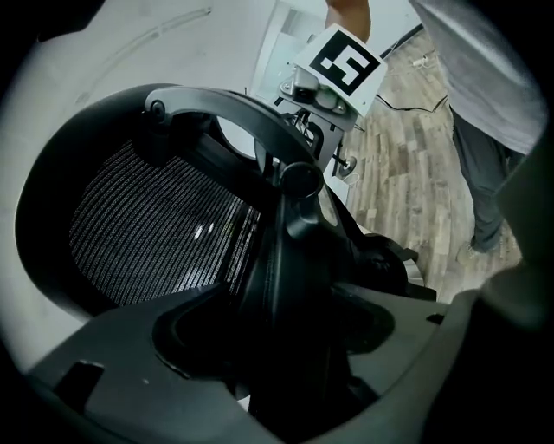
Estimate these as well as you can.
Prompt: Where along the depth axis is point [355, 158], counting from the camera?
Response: 74.1 inches

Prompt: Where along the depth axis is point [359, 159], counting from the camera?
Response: 70.2 inches

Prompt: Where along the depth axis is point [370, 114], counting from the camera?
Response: 65.1 inches

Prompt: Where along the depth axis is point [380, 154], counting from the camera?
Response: 55.8 inches

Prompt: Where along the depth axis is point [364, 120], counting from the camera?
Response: 70.2 inches

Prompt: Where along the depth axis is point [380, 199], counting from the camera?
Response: 51.6 inches

